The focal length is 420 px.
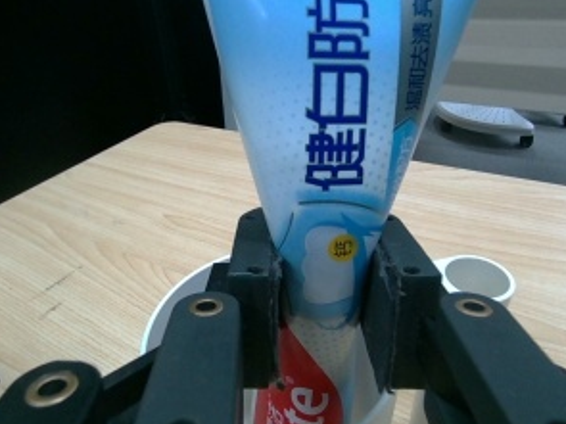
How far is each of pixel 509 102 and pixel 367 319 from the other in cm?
144.5

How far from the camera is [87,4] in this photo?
131.1cm

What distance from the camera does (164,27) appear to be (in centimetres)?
136.2

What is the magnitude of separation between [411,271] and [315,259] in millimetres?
18

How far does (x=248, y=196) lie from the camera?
381 mm

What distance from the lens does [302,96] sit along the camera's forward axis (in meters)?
0.068

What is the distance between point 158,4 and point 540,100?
1223mm

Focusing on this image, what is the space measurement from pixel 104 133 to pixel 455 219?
1446mm

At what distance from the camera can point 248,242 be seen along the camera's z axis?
87mm

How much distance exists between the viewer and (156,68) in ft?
4.893

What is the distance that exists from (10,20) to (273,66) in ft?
4.674

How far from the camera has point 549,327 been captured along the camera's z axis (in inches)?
9.37

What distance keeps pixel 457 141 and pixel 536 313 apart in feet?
5.763

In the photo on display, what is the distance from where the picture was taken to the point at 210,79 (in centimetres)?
146.9

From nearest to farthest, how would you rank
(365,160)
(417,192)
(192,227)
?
(365,160)
(192,227)
(417,192)

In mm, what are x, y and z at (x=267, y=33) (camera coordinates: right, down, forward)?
(-2, -28, 65)

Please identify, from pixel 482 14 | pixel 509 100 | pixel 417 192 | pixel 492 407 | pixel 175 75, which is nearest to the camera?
pixel 492 407

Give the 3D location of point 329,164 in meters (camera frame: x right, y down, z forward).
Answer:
(0.008, -0.008, 0.073)

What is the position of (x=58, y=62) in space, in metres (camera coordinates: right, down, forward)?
(-0.704, -0.469, 1.300)

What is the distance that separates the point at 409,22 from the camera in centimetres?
6.4

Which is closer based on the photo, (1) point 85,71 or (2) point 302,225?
(2) point 302,225

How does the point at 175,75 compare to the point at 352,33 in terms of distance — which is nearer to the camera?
the point at 352,33

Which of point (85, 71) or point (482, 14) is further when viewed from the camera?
point (85, 71)
